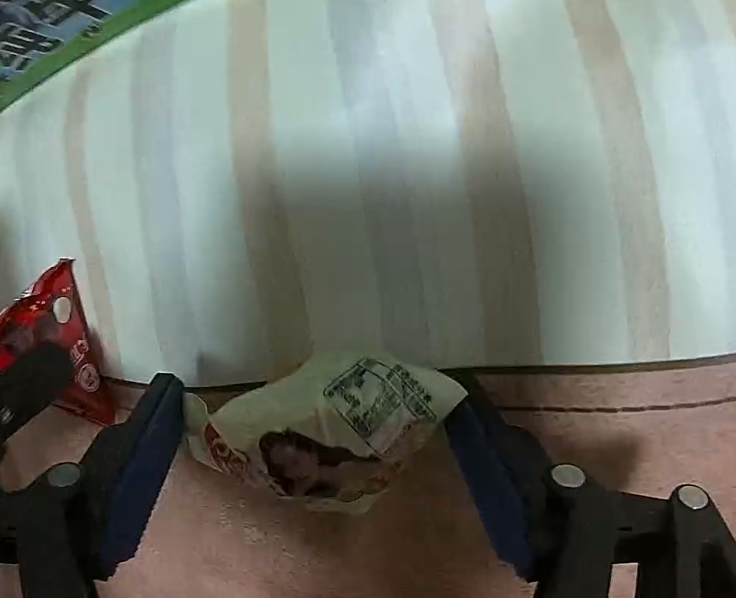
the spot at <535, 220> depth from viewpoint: 0.113 m
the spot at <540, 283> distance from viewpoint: 0.115 m
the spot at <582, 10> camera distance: 0.099 m
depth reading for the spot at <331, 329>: 0.132 m
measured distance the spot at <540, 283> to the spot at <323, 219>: 0.062 m
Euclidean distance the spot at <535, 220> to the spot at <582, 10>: 0.062 m
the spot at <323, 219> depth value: 0.128 m
